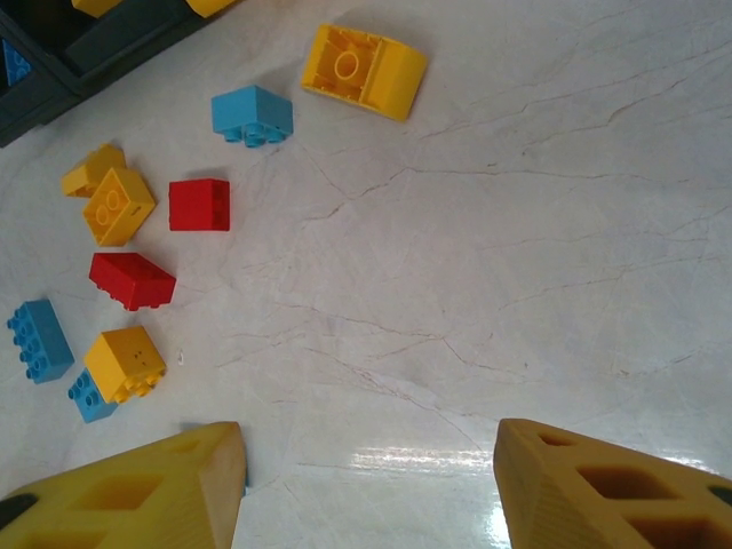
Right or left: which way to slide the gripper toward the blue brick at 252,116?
Left

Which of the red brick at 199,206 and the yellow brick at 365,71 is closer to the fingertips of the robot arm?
The yellow brick

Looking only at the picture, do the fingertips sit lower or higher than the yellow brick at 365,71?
Lower

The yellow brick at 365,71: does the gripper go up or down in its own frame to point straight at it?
Up

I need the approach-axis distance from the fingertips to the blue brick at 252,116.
Around 18 centimeters

